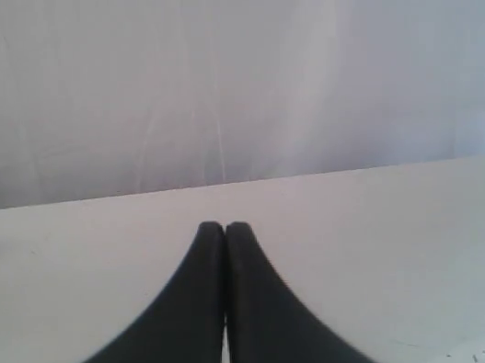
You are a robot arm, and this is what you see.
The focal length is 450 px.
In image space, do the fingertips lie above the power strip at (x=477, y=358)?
yes
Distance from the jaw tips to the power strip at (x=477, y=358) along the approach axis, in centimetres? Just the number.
17.8
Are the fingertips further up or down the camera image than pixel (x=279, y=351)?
up
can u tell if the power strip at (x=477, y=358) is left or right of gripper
right
